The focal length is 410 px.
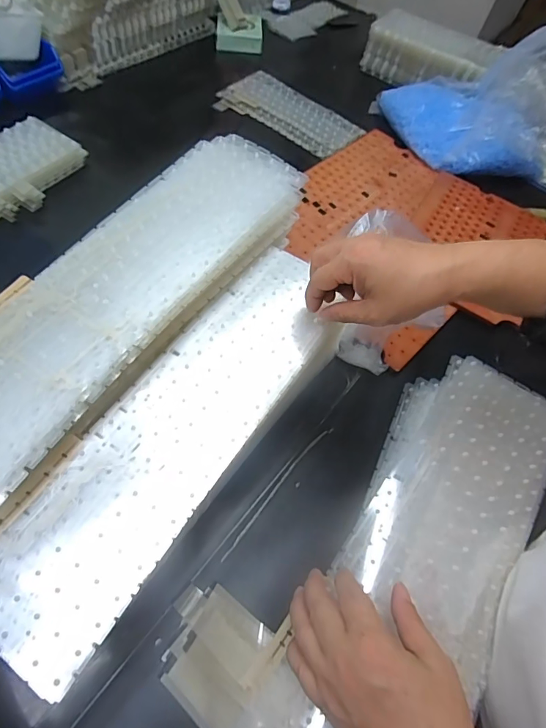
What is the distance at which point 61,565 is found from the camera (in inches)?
10.80

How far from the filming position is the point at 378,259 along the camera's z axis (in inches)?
13.95

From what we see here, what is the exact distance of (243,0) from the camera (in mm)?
1014

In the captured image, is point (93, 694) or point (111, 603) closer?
point (111, 603)

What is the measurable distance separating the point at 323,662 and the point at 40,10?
103.0 cm

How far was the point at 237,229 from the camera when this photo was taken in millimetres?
409

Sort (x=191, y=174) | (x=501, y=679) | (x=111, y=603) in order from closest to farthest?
(x=111, y=603)
(x=501, y=679)
(x=191, y=174)

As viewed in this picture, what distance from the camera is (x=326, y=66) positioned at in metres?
0.973

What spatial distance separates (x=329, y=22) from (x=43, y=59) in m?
0.707

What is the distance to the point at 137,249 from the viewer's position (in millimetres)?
372

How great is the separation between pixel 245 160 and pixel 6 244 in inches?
15.87

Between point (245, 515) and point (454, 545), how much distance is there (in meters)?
0.202

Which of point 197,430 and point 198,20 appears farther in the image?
point 198,20

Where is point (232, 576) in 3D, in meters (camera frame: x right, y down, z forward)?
(-0.044, 0.214, 0.404)

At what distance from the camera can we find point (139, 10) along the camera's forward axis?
0.800 m

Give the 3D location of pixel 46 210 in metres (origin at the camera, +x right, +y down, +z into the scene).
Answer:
(-0.363, -0.241, 0.630)

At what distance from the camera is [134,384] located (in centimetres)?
35.9

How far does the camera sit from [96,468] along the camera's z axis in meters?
0.314

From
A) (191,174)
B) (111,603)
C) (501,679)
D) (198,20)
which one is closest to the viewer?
(111,603)

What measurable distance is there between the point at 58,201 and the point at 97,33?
1.246ft

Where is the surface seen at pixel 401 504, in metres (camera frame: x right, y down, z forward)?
(0.113, 0.130, 0.387)

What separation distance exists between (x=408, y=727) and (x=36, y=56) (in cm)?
102.2
